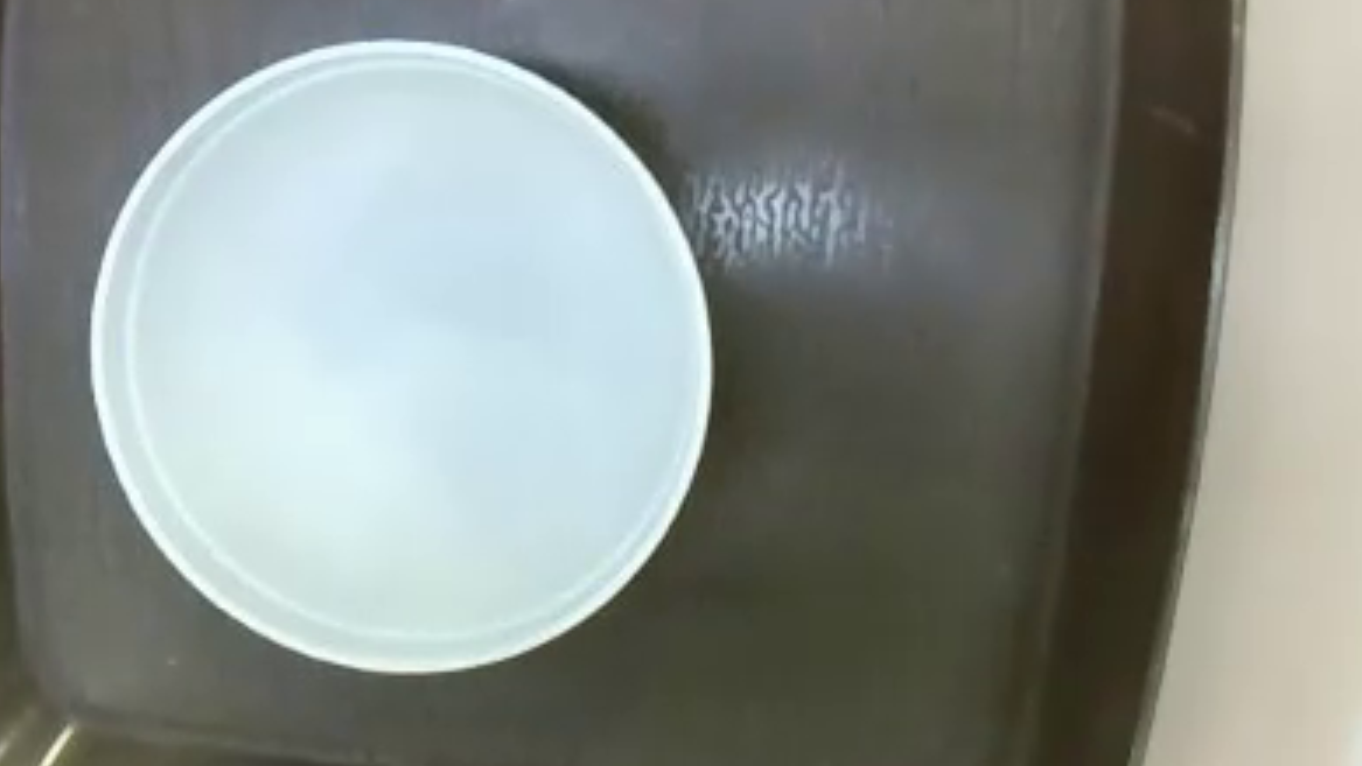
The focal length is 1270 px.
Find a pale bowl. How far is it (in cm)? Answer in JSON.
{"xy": [400, 351], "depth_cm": 26.6}
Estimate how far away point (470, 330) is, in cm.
26.5
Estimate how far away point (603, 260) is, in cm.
25.4
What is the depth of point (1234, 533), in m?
0.267
